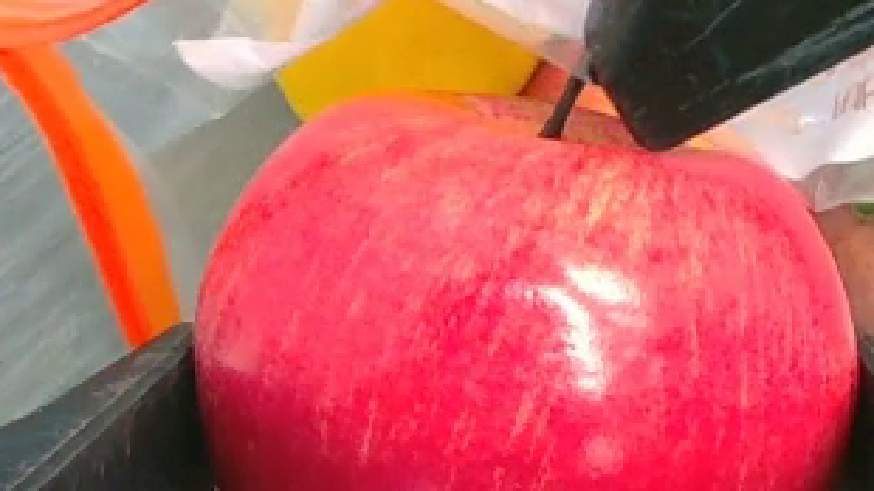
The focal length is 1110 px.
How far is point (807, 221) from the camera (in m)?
0.129
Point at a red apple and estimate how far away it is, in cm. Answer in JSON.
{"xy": [528, 382], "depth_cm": 10.2}
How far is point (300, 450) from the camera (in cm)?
10.8
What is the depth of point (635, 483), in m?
0.104
